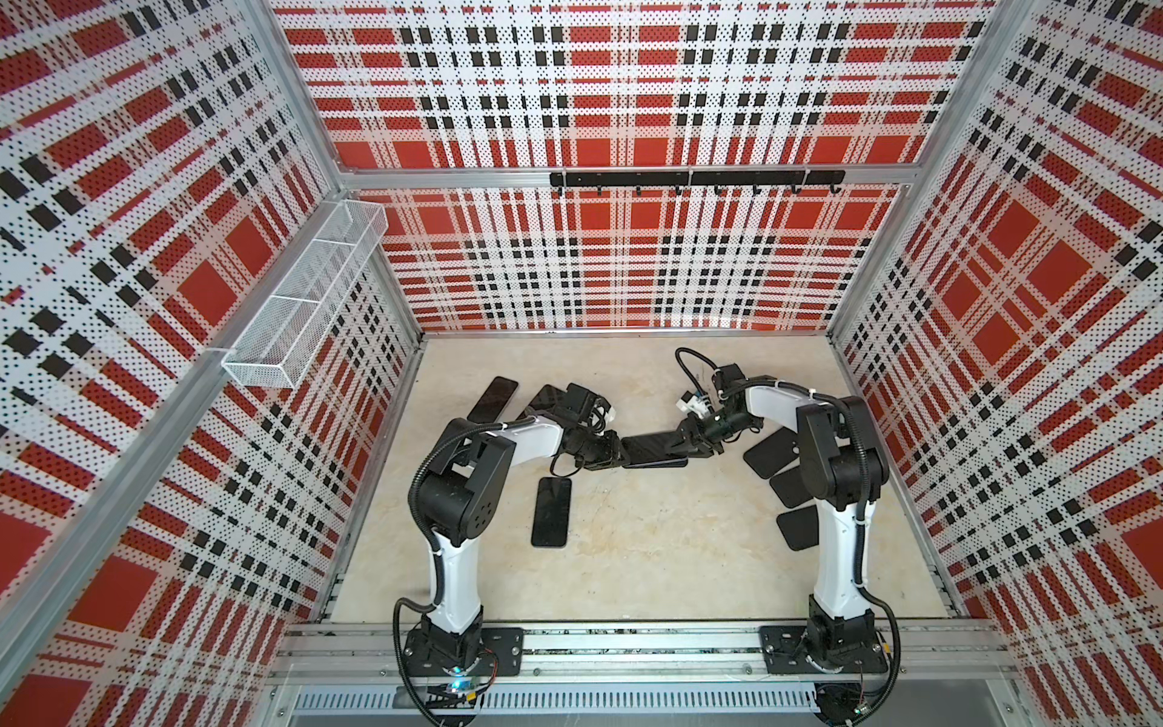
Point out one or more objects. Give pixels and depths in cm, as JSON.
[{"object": "black smartphone", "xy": [550, 529], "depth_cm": 88.3}, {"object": "white wire mesh shelf", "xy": [275, 349], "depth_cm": 69.2}, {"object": "aluminium front rail", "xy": [610, 668], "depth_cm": 74.1}]
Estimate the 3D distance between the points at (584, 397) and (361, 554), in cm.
53.7
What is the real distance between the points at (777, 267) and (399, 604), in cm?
108.5
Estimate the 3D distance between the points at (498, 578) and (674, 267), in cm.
81.5
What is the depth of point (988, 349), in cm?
78.3
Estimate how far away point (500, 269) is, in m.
1.126
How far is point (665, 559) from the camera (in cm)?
84.9
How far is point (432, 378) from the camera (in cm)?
115.3
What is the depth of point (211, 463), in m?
0.635
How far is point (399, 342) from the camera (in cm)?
121.4
